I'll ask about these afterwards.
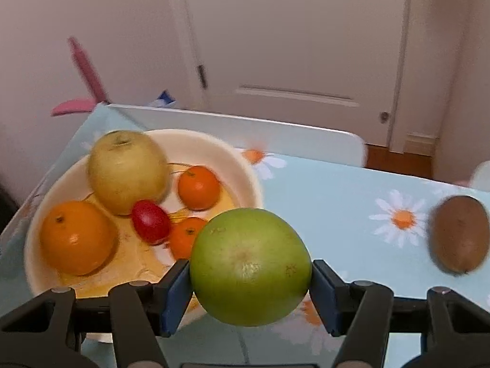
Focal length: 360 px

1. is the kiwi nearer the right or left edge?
right
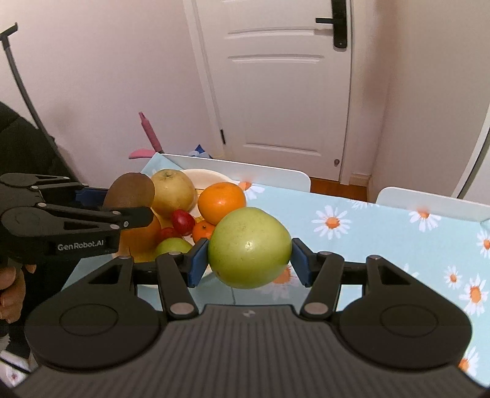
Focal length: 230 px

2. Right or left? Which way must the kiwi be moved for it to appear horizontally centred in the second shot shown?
right
